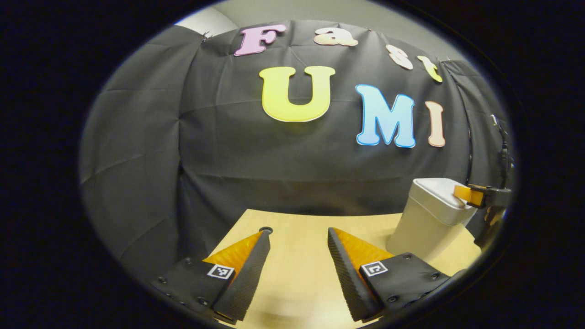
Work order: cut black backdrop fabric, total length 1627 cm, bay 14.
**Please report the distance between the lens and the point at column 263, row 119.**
About 0.615 meters

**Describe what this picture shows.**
A wide-angle view past two black and orange gripper fingers shows a light wooden table with a pale container on it, in front of a black curtain decorated with colourful letters spelling "Fast UMI".

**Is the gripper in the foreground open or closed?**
The gripper is open.

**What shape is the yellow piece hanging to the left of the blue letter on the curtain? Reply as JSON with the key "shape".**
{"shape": "letter U"}

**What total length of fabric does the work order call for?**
The work order calls for 1627 cm of fabric.

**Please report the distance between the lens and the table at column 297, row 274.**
About 0.334 meters

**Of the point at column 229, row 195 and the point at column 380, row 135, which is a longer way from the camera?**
The point at column 229, row 195

